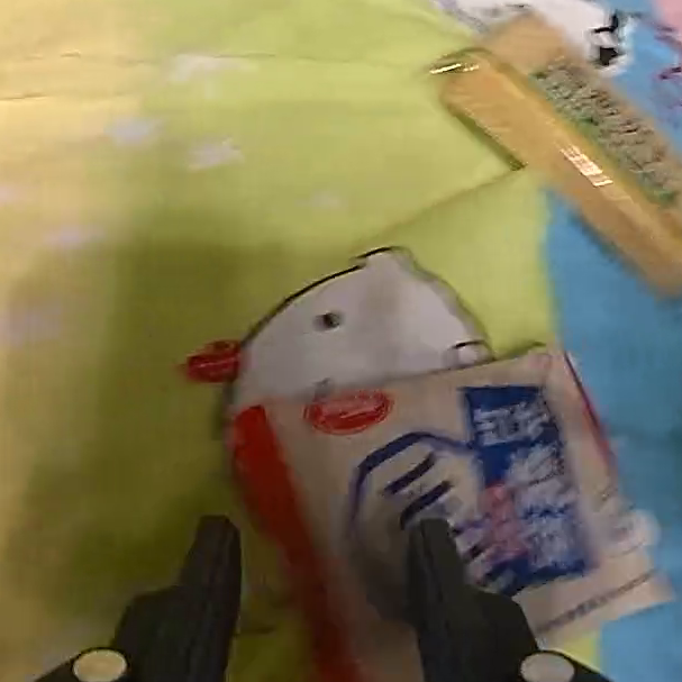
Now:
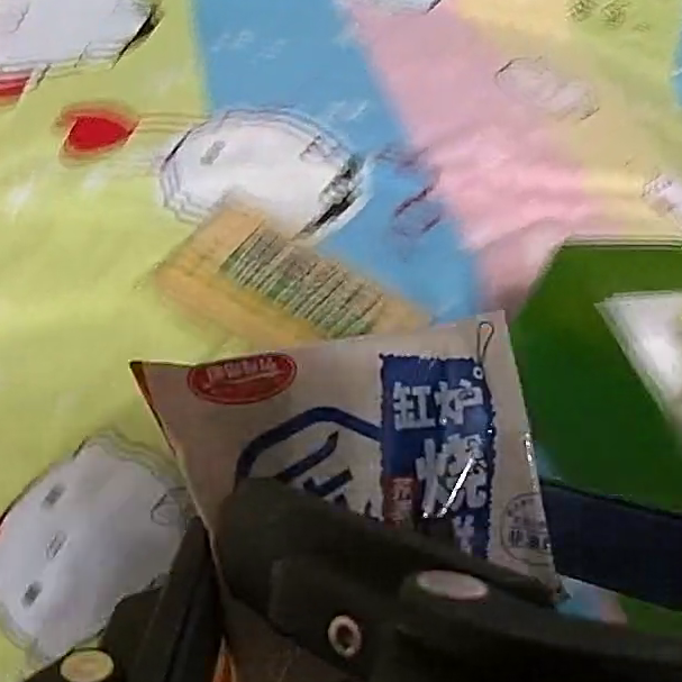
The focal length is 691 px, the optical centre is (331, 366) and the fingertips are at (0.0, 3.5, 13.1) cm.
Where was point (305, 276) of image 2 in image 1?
[616, 115]
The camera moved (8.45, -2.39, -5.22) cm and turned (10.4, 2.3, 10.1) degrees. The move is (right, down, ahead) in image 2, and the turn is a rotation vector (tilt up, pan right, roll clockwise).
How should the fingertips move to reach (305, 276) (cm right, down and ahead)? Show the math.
Same point in image 1: (616, 115)
Lens distortion: too large to triangulate
Depth ≈ 27.8 cm
Right of the camera = (x - centre x) × depth / focal length = (305 - 331) × 27.8 / 691 = -1.0 cm
Down from the camera = (y - centre y) × depth / focal length = (276 - 366) × 27.8 / 691 = -3.6 cm
From the fingertips = (right, down, depth) - fingertips = (-1.0, -3.6, 27.8) - (0.0, 3.5, 13.1) = (-1.0, -7.1, 14.7) cm
Between the fingers? no
